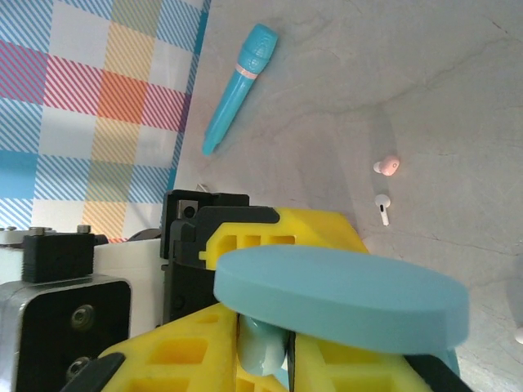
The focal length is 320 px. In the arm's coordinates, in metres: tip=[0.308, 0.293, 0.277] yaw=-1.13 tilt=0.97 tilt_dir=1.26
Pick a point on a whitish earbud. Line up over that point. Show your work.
Whitish earbud: pixel (382, 207)
Spot straight below the gripper: (489, 265)
Gap right in the picture ≈ -0.087 m
Gap up in the picture ≈ 0.057 m
Picture right, in the arm's axes = (cos(yaw), sin(yaw)) = (cos(-1.13), sin(-1.13)) = (0.427, -0.904)
Picture up, in the arm's axes = (-sin(yaw), cos(yaw)) = (0.904, 0.427)
Move = gap right × picture right + gap up × picture up = -0.087 × (0.427, -0.904) + 0.057 × (0.904, 0.427) = (0.014, 0.103) m
Goal = tip + move = (0.308, 0.293) + (0.014, 0.103) = (0.322, 0.396) m
Distance to move = √(0.014² + 0.103²) = 0.104 m
Already lined up (within 0.02 m)? 0.104 ≥ 0.02, so no
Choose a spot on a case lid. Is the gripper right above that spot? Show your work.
Case lid: pixel (343, 298)
Spot straight below the gripper: (489, 265)
Gap right in the picture ≈ 0.036 m, after correcting for the viewing angle (in raw pixels, the point is left of the landing spot)
Gap up in the picture ≈ 0.012 m, after correcting for the viewing angle (in raw pixels, the point is below the landing spot)
Picture right, in the arm's axes = (cos(yaw), sin(yaw)) = (cos(-1.13), sin(-1.13)) = (0.427, -0.904)
Picture up, in the arm's axes = (-sin(yaw), cos(yaw)) = (0.904, 0.427)
Move = gap right × picture right + gap up × picture up = 0.036 × (0.427, -0.904) + 0.012 × (0.904, 0.427) = (0.026, -0.027) m
Goal = tip + move = (0.308, 0.293) + (0.026, -0.027) = (0.334, 0.266) m
Distance to move = √(0.026² + (-0.027)²) = 0.037 m
Lined up (within 0.02 m)? 0.037 ≥ 0.02, so no
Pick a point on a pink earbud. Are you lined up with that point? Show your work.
Pink earbud: pixel (387, 167)
Spot straight below the gripper: (489, 265)
Gap right in the picture ≈ -0.076 m
Gap up in the picture ≈ 0.098 m
Picture right, in the arm's axes = (cos(yaw), sin(yaw)) = (cos(-1.13), sin(-1.13)) = (0.427, -0.904)
Picture up, in the arm's axes = (-sin(yaw), cos(yaw)) = (0.904, 0.427)
Move = gap right × picture right + gap up × picture up = -0.076 × (0.427, -0.904) + 0.098 × (0.904, 0.427) = (0.056, 0.111) m
Goal = tip + move = (0.308, 0.293) + (0.056, 0.111) = (0.364, 0.404) m
Distance to move = √(0.056² + 0.111²) = 0.124 m
Lined up (within 0.02 m)? 0.124 ≥ 0.02, so no
